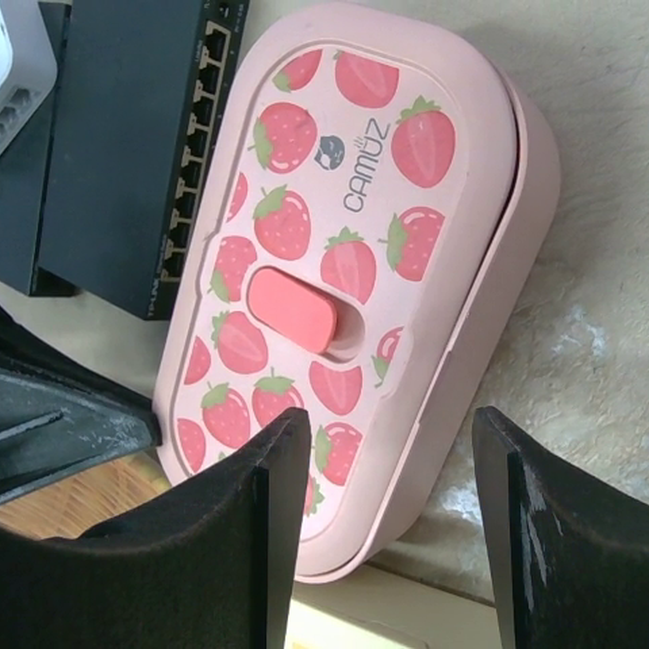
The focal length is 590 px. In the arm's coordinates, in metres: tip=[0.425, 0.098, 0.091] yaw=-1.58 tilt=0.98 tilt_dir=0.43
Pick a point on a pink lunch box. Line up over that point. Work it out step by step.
Pink lunch box: pixel (373, 217)
Going straight down, the gripper lands at: (505, 412)
Error right in the image ≈ -0.016 m
Error up in the image ≈ 0.061 m
Image right, in the arm's axes = (cos(yaw), sin(yaw)) = (cos(-1.58), sin(-1.58)) = (-0.009, -1.000)
Image up, in the arm's axes = (-sin(yaw), cos(yaw)) = (1.000, -0.009)
Move = error right * image right + error up * image up = -0.016 * (-0.009, -1.000) + 0.061 * (1.000, -0.009) = (0.061, 0.015) m
Target = tip + move = (0.425, 0.098) + (0.061, 0.015) = (0.486, 0.113) m
Distance to move = sqrt(0.061^2 + 0.015^2) = 0.063 m
Lined up to begin with (within 0.02 m)? 0.063 >= 0.02, so no
